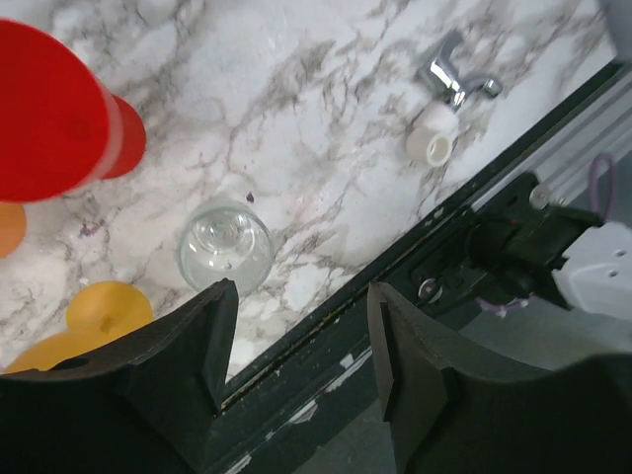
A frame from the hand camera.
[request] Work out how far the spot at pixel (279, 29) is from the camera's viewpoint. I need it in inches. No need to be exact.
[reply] It's about 14 in away.
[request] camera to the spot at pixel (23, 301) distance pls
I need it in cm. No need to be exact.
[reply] 35 cm from the camera.
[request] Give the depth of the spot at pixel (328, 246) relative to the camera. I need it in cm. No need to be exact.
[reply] Looks like 42 cm.
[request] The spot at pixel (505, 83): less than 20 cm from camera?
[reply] no
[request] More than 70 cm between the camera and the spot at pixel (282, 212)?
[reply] no
